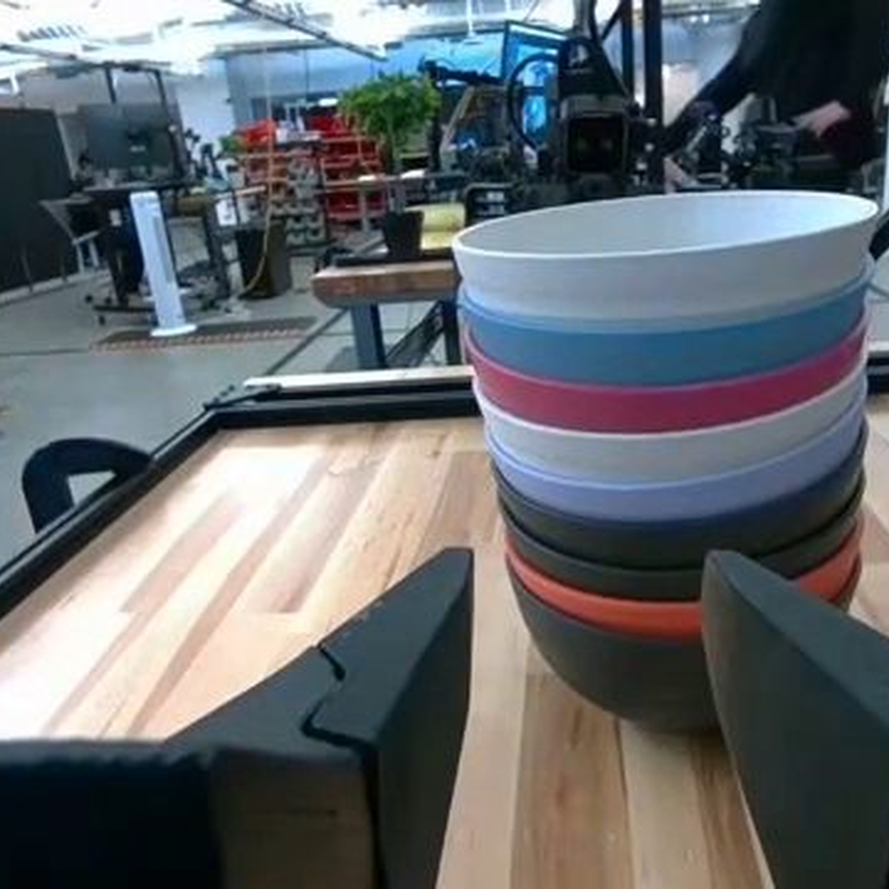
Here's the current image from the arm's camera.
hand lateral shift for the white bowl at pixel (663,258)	Right by 3 cm.
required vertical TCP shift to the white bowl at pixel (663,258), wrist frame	Up by 3 cm.
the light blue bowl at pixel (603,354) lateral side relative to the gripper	Right.
